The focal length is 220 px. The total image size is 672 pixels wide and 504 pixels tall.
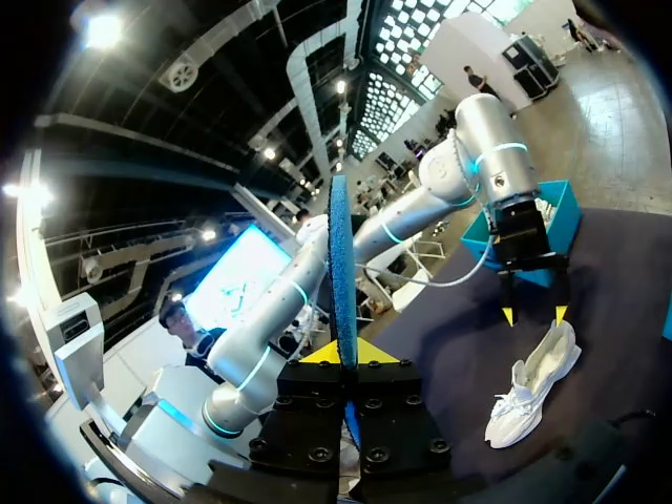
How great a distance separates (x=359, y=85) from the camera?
6.176 metres

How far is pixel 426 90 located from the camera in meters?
5.376

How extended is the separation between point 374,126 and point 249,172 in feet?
15.318

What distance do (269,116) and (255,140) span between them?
33.66 inches

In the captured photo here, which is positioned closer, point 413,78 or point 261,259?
point 261,259

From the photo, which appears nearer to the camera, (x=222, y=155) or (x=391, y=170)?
(x=222, y=155)

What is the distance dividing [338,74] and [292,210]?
5082 mm

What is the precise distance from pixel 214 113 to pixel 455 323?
19.410ft

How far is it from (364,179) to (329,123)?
2.584 m

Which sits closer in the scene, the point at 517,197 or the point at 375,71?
the point at 517,197

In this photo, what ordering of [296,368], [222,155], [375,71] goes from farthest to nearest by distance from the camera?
[375,71] → [222,155] → [296,368]

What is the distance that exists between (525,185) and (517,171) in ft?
0.074

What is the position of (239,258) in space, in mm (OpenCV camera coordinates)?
(-985, 5, 1794)

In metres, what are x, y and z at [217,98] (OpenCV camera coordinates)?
(-3.021, -3.639, 3.344)

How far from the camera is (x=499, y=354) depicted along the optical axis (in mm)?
448

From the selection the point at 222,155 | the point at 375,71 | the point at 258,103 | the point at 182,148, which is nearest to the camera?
the point at 182,148

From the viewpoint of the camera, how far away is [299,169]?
7.454 m

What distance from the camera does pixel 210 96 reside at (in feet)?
10.282

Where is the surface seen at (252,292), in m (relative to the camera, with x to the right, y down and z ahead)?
(-0.863, 0.300, 1.793)

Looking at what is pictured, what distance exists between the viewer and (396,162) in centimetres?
729.8

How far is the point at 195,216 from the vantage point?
17.872 ft

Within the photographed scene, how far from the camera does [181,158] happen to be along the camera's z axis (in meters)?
3.922

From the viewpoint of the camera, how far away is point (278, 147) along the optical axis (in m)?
6.412
